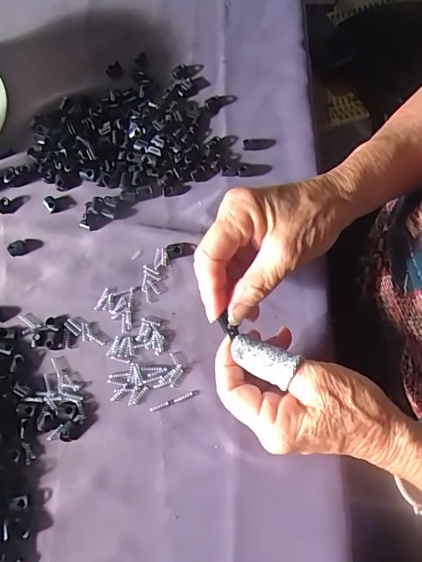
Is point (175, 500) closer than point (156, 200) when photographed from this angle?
Yes

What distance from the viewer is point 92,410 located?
31.7cm

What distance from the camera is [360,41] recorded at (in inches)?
26.95

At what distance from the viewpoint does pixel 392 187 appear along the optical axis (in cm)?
28.4

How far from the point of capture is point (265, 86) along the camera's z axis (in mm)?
392

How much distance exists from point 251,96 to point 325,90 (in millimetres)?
369

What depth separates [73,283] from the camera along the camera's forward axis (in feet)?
1.132

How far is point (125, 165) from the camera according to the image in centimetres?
37.2

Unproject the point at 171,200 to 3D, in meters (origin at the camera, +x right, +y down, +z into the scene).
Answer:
(-0.037, -0.074, 0.365)

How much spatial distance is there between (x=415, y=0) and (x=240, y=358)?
81.1 centimetres

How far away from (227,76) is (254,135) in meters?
0.072

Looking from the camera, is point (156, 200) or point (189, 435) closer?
point (189, 435)

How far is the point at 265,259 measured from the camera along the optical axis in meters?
0.251

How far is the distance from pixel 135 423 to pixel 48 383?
0.259 feet

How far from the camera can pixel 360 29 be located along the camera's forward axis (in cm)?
71.6

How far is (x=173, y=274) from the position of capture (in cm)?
34.5

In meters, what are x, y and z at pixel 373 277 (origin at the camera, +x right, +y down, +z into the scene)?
(0.151, -0.003, 0.370)

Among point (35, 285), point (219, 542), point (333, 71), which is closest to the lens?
point (219, 542)

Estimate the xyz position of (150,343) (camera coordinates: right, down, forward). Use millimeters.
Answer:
(-49, 52, 328)

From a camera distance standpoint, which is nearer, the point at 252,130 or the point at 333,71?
the point at 252,130

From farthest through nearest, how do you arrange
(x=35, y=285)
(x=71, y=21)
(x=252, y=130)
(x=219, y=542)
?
(x=71, y=21) > (x=252, y=130) > (x=35, y=285) > (x=219, y=542)

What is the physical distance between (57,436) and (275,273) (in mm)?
213

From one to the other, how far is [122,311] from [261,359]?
0.136m
